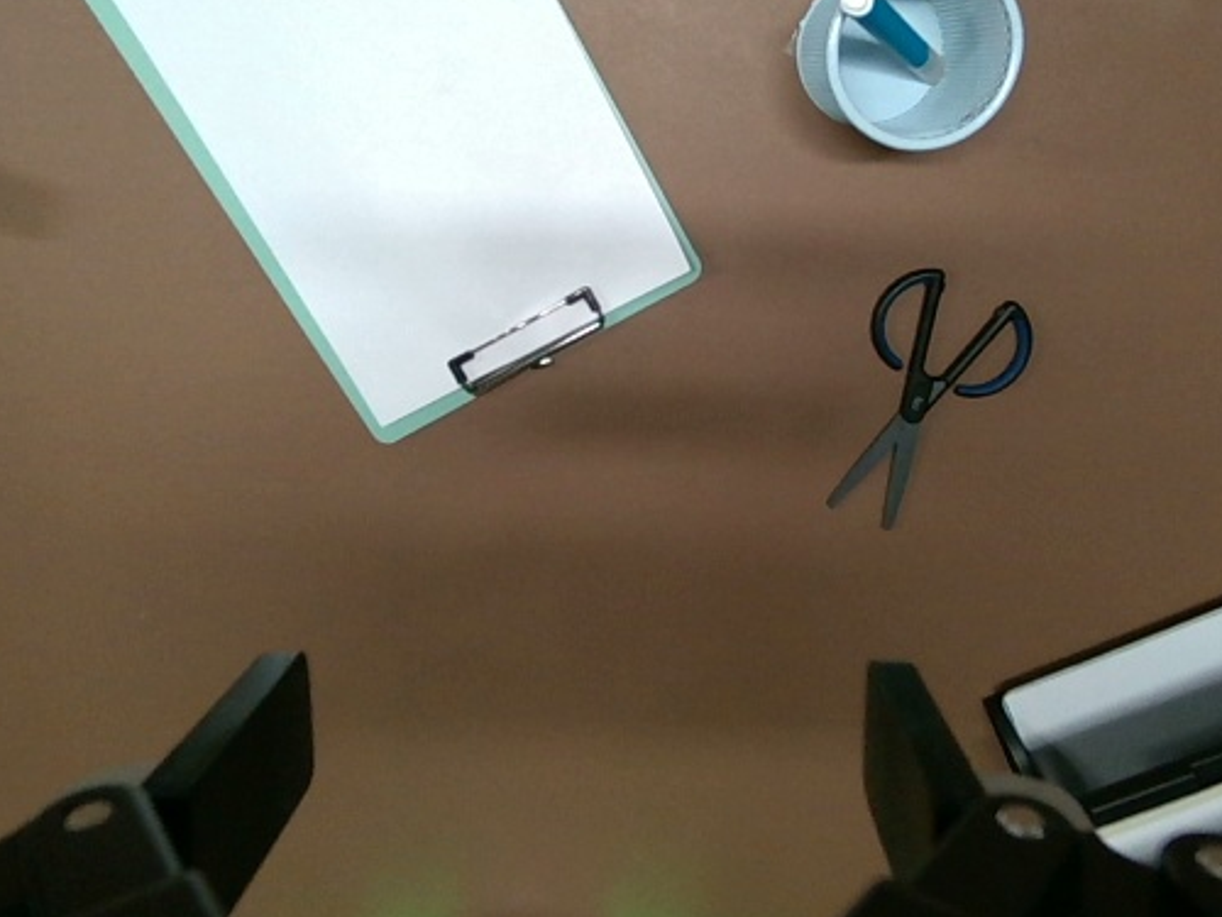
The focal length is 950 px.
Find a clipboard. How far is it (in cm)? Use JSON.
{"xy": [340, 23], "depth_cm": 50.9}
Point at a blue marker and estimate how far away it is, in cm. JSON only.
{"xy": [873, 11], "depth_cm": 42.0}
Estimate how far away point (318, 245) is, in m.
0.539
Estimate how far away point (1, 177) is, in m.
0.527
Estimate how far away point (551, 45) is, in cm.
51.4
